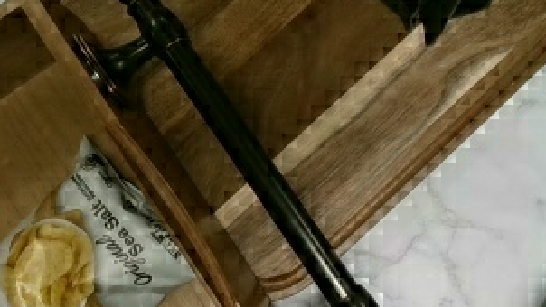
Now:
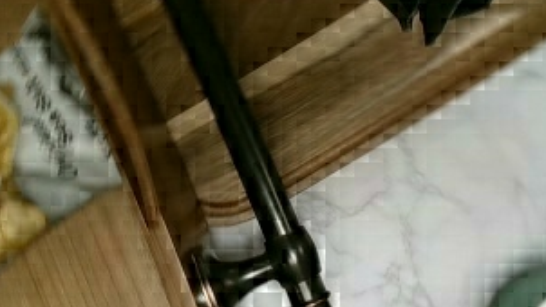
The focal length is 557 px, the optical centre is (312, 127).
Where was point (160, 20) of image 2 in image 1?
[192, 121]
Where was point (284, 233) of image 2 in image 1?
[346, 295]
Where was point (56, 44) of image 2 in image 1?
[110, 165]
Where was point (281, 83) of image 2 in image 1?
[309, 156]
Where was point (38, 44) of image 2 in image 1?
[95, 169]
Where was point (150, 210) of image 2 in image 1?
[227, 298]
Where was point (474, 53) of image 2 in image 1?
[474, 96]
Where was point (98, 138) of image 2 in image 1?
[165, 241]
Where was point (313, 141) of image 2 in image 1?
[349, 202]
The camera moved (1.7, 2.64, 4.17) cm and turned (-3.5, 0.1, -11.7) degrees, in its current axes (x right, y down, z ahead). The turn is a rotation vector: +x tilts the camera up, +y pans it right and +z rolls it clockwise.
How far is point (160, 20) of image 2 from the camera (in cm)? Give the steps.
In image 1: (192, 121)
Lens distortion: small
Without the rotation = (192, 121) rotated by (3.5, -0.1, 11.7) degrees = (198, 63)
Disparity in y = 63 − 20 = 43 px
Pixels from centre = 63 − 127 = -64 px
Depth = (focal length × move down − pixels from centre × move ahead) ÷ disparity = (557 × 2.64 − (-64) × 4.17) ÷ 43 = (1470.48 − (-266.88)) ÷ 43 = 1737.36 ÷ 43 = 40.4 cm
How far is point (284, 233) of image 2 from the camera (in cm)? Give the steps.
In image 1: (346, 295)
Lens distortion: small
Without the rotation = (346, 295) rotated by (3.5, -0.1, 11.7) degrees = (314, 262)
Disparity in x = 314 − 284 = 30 px
Pixels from centre = 314 − 312 = 2 px
Depth = (focal length × move right − pixels from centre × move ahead) ÷ disparity = (557 × 1.7 − 2 × 4.17) ÷ 30 = (946.9 − 8.34) ÷ 30 = 938.56 ÷ 30 = 31.3 cm
